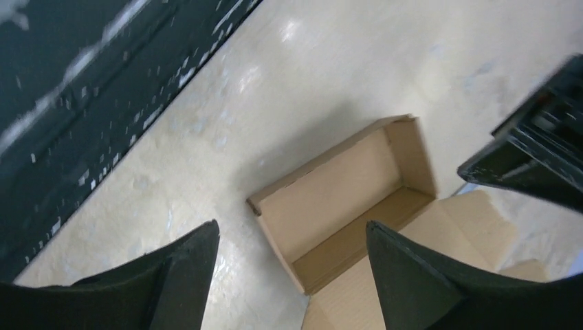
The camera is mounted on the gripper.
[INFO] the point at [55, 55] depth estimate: 0.213 m.
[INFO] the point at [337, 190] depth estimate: 0.329 m.
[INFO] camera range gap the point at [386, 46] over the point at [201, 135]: 0.063 m.
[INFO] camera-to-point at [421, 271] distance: 0.087 m.
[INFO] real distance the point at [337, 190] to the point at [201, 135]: 0.154 m.
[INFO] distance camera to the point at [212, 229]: 0.138 m.
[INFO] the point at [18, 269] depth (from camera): 0.226 m.
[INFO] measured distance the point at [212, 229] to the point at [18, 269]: 0.201 m.
